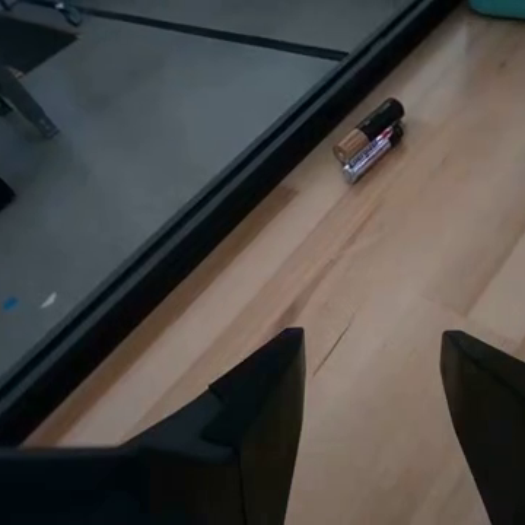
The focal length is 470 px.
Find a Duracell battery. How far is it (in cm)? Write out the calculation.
Pixel: (385, 117)
Edges: (336, 156), (400, 104)
Size in the image = √((400 − 336)² + (156 − 104)²) = 82 px
True size ≈ 4.8 cm
Depth = focal length × true size ÷ size in the image = 470 × 4.8 ÷ 82 = 27.5 cm
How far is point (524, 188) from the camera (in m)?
0.22
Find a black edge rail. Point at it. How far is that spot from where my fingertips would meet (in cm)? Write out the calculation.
Where the fingertips would meet: at (372, 350), depth ≈ 11.0 cm
Black edge rail: at (28, 393), depth ≈ 20.4 cm
Forward = object depth − fingertip depth = 20.4 − 11.0 = 9.4 cm
Right of the fingertips ≈ -14.1 cm
Down from the fingertips ≈ 3.6 cm
Distance = √(forward² + right² + down²) = √(9.4² + (-14.1)² + 3.6²) = 17.3 cm
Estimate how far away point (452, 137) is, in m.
0.26
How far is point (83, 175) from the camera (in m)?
1.91
